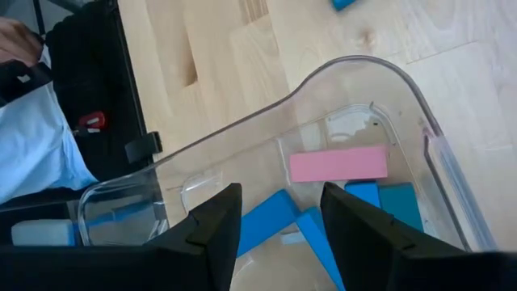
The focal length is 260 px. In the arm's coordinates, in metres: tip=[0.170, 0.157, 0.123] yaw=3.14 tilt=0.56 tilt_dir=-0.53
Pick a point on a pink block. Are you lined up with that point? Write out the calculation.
Pink block: at (354, 164)
Going straight down, the gripper lands at: (342, 159)
Offset right in the image ~ 0.009 m
Offset up in the image ~ -0.004 m
Image right, in the arm's axes = (cos(yaw), sin(yaw)) = (cos(3.14), sin(3.14)) = (-1.000, 0.002)
Image up, in the arm's axes = (-sin(yaw), cos(yaw)) = (-0.002, -1.000)
Move = offset right * image right + offset up * image up = 0.009 * (-1.000, 0.002) + (-0.004) * (-0.002, -1.000) = (-0.009, 0.004) m
New position = tip + move = (0.170, 0.157) + (-0.009, 0.004) = (0.161, 0.161) m
Distance to move = sqrt((-0.009)**2 + 0.004**2) = 0.010 m
Lined up (within 0.02 m)? 0.010 < 0.02, so yes
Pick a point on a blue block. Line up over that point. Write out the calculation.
Blue block: at (271, 217)
Going straight down, the gripper lands at: (342, 159)
Offset right in the image ~ -0.060 m
Offset up in the image ~ -0.056 m
Image right, in the arm's axes = (cos(yaw), sin(yaw)) = (cos(3.14), sin(3.14)) = (-1.000, 0.002)
Image up, in the arm's axes = (-sin(yaw), cos(yaw)) = (-0.002, -1.000)
Move = offset right * image right + offset up * image up = -0.060 * (-1.000, 0.002) + (-0.056) * (-0.002, -1.000) = (0.060, 0.056) m
New position = tip + move = (0.170, 0.157) + (0.060, 0.056) = (0.230, 0.213) m
Distance to move = sqrt(0.060**2 + 0.056**2) = 0.082 m
Lined up before moving (within 0.02 m)? 0.082 >= 0.02, so no
